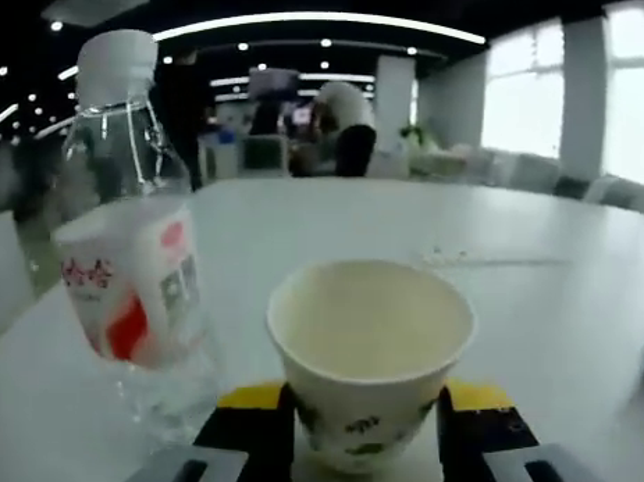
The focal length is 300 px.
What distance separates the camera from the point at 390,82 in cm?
499.2

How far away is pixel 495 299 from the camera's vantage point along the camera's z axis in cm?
23.7

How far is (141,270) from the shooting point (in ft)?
0.266

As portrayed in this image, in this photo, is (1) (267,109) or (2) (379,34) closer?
(1) (267,109)

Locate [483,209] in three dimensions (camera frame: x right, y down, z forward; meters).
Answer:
(0.356, -0.076, 0.586)

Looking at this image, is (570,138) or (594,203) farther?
(570,138)

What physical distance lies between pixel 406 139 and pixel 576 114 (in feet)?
6.262

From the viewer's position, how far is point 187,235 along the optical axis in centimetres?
10.5

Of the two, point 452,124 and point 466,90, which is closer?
point 466,90

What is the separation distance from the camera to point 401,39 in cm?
418.0

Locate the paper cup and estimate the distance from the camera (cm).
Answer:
(367,356), 11.8 cm

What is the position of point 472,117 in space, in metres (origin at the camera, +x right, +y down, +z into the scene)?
(2.403, -2.104, 4.136)

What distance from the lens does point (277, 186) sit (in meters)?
0.764

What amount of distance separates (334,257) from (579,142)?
3.108 m

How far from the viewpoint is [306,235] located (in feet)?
1.323

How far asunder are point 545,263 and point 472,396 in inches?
13.29

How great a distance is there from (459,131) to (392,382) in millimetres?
5478

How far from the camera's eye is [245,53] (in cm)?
484.3

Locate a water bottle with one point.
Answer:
(135,266)
